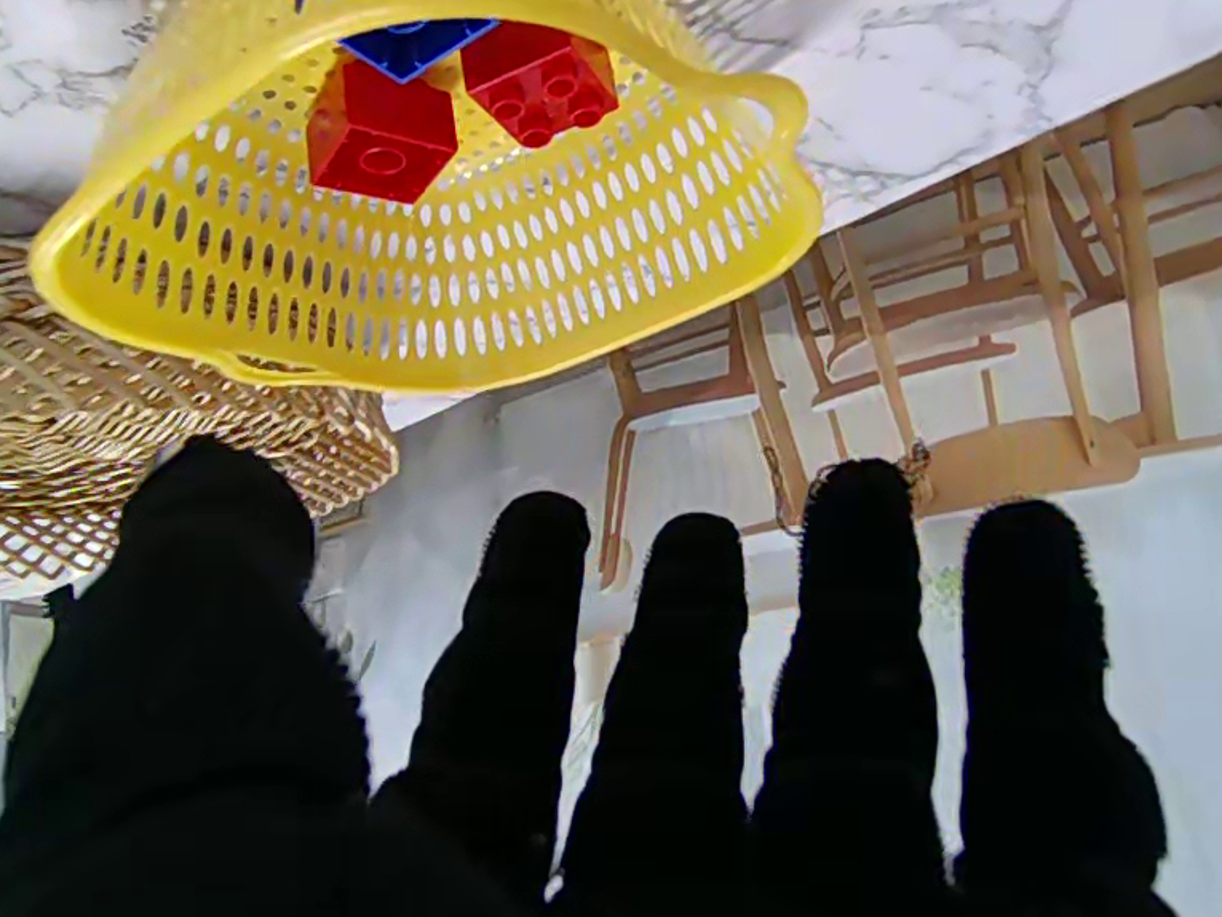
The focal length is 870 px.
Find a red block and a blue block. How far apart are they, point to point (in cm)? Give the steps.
Red block: at (380, 123), depth ≈ 22.8 cm
Blue block: at (432, 47), depth ≈ 20.5 cm
Offset across the image ≈ 2.1 cm
Depth offset = 22.8 - 20.5 = 2.3 cm
Straight-line distance = √(offset across the image² + depth offset²) = √(2.1² + 2.3²) = 3.1 cm
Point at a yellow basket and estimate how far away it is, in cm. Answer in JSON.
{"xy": [580, 238], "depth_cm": 29.0}
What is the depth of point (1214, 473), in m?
0.588
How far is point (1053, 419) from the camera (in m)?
0.630
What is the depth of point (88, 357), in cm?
27.0
